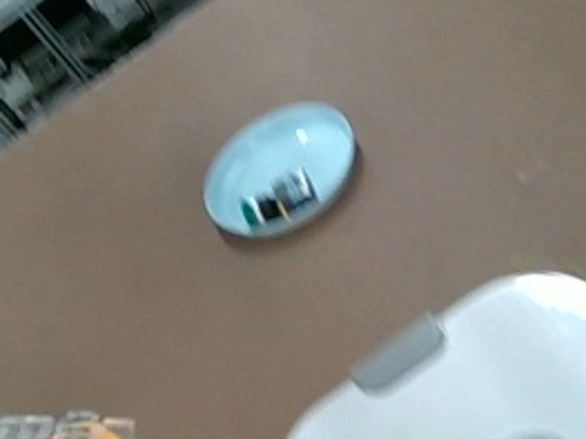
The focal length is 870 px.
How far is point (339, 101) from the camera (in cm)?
101.9
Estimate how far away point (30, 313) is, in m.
1.05
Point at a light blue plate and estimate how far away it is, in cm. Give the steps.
Position in the image: (308, 137)
Edge pixels: (211, 218), (349, 126)
Span in the image = sqrt((349 - 211)^2 + (218 - 126)^2) = 166 px
Real span: about 18.5 cm
Depth = focal length * real span / span in the image = 870 * 18.5 / 166 = 97.0 cm
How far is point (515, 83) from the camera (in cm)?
89.2
